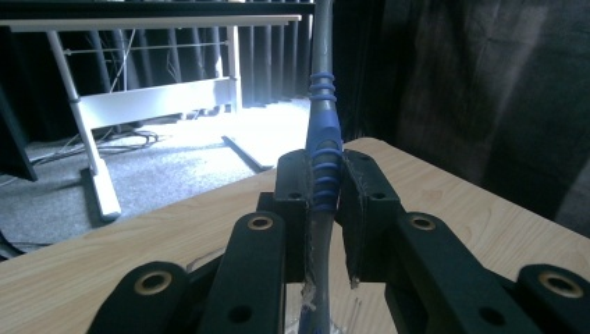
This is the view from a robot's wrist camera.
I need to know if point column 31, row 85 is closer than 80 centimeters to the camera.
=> Nope.
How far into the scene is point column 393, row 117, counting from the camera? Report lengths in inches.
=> 61.3
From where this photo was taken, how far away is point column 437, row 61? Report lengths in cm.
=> 127.6
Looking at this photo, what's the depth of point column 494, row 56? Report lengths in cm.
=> 109.5
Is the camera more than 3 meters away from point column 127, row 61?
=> Nope.
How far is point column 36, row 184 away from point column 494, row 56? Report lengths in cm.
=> 196.5
